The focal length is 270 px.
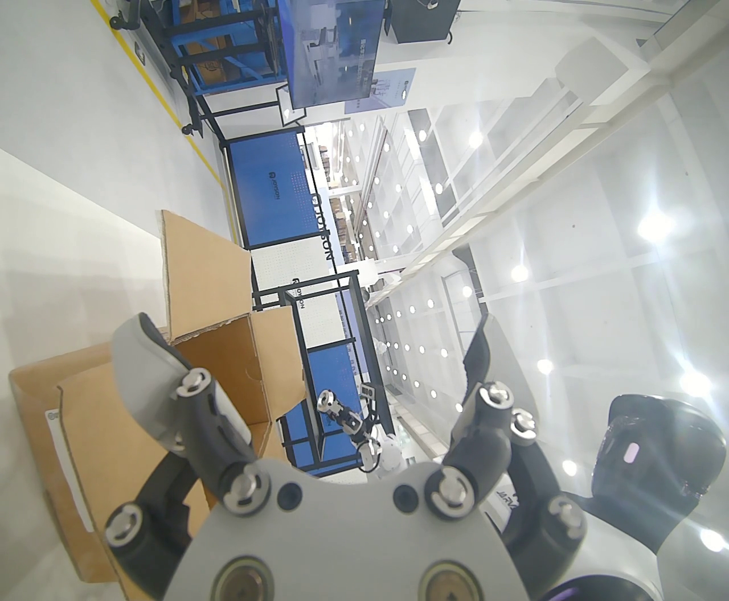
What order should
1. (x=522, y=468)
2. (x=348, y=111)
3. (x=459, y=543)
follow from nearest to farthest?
(x=459, y=543) → (x=522, y=468) → (x=348, y=111)

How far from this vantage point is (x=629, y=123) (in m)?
3.357

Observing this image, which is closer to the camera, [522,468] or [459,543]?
[459,543]

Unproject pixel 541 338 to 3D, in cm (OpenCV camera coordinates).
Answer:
(308.6, 53.1, 426.3)

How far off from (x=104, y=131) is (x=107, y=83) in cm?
33.9

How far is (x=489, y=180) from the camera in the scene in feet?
14.567

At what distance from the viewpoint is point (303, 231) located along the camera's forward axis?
3388mm

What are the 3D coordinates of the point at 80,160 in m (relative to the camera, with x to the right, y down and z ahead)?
(-1.152, -0.624, 1.078)

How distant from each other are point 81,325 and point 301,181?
3520 mm

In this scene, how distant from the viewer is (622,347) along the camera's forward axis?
11.374 feet

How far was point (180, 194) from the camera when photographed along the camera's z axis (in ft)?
6.660

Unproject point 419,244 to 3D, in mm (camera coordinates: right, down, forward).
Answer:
(1519, -1312, 5833)

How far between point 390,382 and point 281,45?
6488 millimetres

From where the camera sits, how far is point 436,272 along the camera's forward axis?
6190mm

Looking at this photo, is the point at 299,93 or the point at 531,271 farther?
the point at 531,271

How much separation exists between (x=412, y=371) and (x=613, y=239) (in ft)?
15.192

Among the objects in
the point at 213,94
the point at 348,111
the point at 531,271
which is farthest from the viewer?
the point at 531,271

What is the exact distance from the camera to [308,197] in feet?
11.259

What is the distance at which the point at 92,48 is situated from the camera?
1.210 metres

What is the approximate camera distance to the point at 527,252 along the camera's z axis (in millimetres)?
4438

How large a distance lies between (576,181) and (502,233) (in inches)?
50.81

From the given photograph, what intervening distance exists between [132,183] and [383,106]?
10.360 ft

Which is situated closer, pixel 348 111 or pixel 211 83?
pixel 211 83
